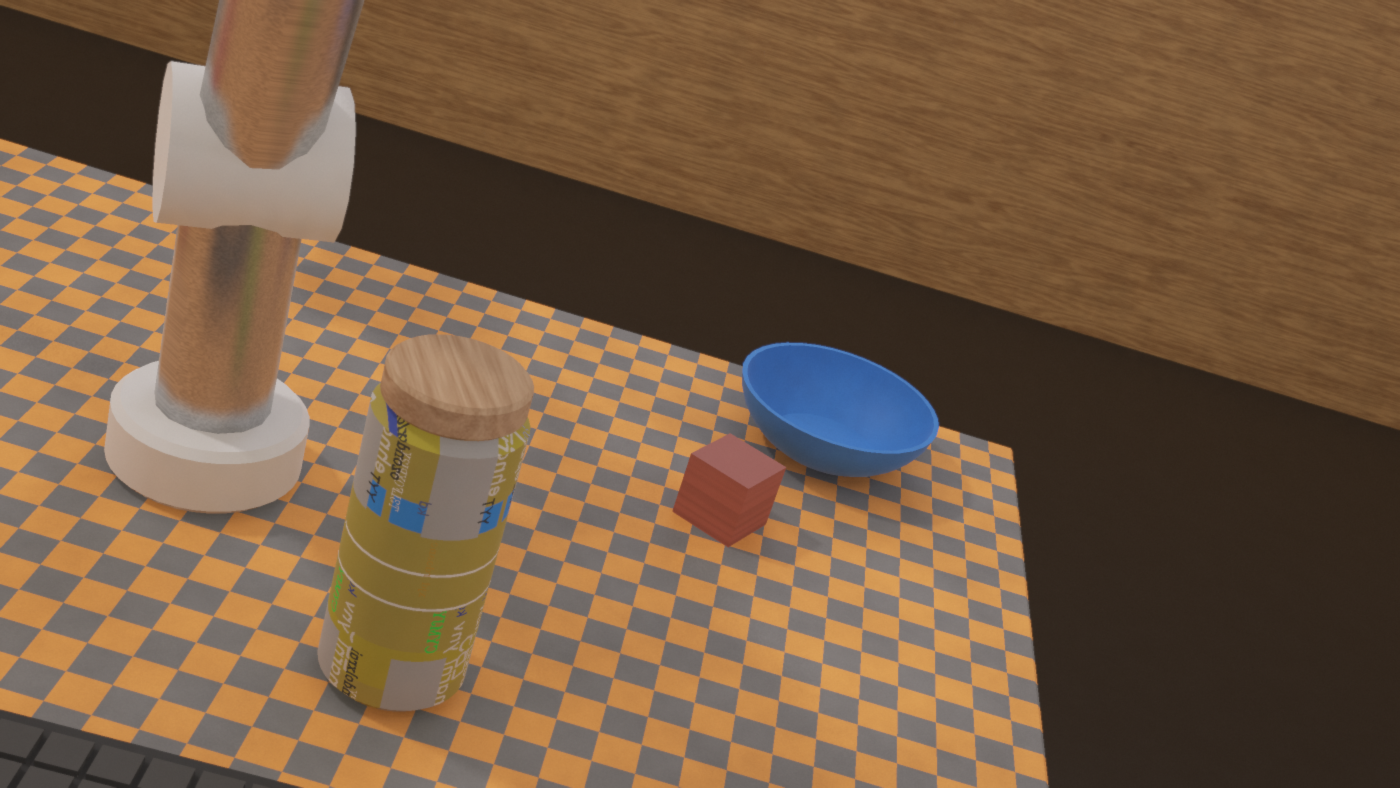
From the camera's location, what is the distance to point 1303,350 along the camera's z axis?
3643 millimetres

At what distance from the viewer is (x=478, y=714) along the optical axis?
2.325 feet

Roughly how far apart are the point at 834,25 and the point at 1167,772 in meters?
1.729

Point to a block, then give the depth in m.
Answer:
[728, 489], 0.864 m

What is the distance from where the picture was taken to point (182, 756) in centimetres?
62.2

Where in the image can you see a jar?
(425, 521)

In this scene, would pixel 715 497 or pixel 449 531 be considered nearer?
pixel 449 531

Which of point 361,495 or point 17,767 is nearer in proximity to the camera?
point 17,767

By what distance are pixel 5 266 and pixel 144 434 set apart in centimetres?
22.4

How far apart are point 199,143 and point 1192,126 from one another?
120.03 inches

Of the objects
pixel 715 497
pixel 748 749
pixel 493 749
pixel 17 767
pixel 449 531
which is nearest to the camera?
pixel 17 767

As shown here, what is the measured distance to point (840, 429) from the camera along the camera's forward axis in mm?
1014

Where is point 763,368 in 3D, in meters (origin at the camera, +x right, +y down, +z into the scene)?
(0.039, -0.015, 1.006)

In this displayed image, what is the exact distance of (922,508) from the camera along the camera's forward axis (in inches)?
38.05

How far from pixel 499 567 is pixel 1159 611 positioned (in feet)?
6.982

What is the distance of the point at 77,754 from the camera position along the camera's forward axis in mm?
605

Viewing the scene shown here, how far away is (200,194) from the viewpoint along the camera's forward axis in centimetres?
70.0

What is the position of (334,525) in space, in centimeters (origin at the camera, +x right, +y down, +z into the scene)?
(-17.6, 6.3, 79.6)

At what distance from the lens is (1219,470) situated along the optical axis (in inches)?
128.49
